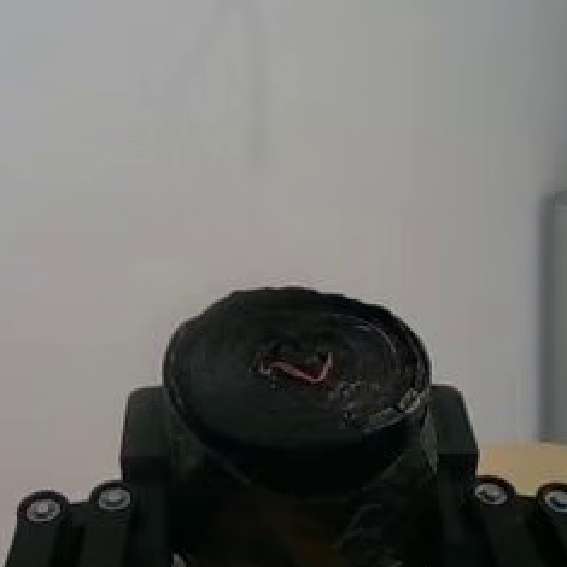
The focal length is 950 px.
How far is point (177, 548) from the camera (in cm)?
16.2
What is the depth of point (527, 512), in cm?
15.5
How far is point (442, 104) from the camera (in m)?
0.69
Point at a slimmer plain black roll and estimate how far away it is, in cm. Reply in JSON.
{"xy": [297, 387], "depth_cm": 15.4}
